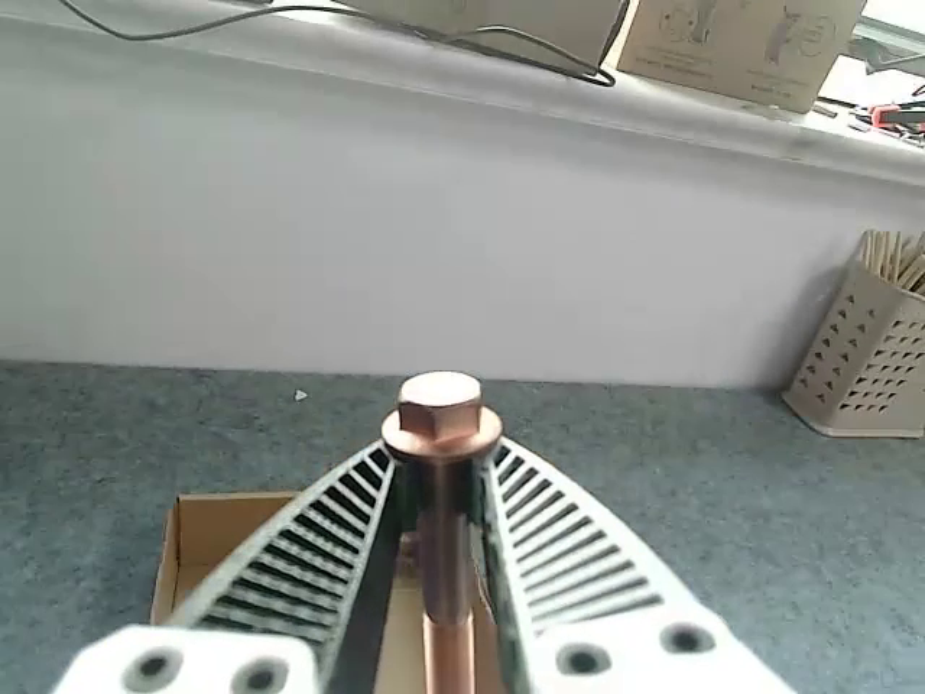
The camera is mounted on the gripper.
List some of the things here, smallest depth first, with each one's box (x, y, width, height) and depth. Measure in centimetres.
- open cardboard box: [150, 492, 354, 202], 35.3 cm
- brown cardboard box: [606, 0, 260, 113], 52.0 cm
- beige plastic basket: [783, 263, 142, 175], 60.6 cm

